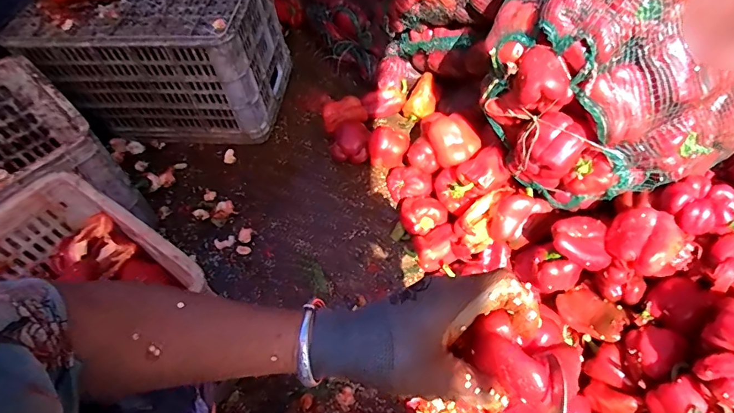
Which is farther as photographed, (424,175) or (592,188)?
(424,175)

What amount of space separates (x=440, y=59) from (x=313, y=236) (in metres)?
0.489

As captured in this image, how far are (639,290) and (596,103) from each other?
294 mm

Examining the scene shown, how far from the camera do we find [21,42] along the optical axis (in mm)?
904

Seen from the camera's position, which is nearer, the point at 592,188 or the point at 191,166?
the point at 592,188

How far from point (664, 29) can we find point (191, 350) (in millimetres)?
628

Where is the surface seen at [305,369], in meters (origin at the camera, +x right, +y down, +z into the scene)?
(-0.041, 0.110, 0.295)

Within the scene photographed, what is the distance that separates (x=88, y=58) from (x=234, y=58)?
0.300 metres

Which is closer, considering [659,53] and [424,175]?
[659,53]

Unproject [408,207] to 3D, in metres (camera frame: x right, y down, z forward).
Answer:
(0.084, 0.002, 0.869)

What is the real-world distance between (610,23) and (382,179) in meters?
0.556

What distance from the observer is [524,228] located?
0.767m

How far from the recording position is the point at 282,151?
107.0 cm

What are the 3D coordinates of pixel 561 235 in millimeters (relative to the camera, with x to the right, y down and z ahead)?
(294, 43, 652)

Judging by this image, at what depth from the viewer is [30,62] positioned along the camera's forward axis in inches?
34.92

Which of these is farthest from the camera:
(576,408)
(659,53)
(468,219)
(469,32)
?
(469,32)

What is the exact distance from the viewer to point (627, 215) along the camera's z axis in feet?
2.123

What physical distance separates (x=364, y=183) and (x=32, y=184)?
59.7 cm

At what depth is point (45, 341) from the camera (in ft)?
0.821

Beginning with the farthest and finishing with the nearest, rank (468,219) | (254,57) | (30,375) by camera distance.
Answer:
1. (254,57)
2. (468,219)
3. (30,375)

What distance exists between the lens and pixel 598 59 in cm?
55.6

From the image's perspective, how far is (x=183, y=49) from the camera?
0.870 m

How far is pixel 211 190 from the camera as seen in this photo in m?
1.013
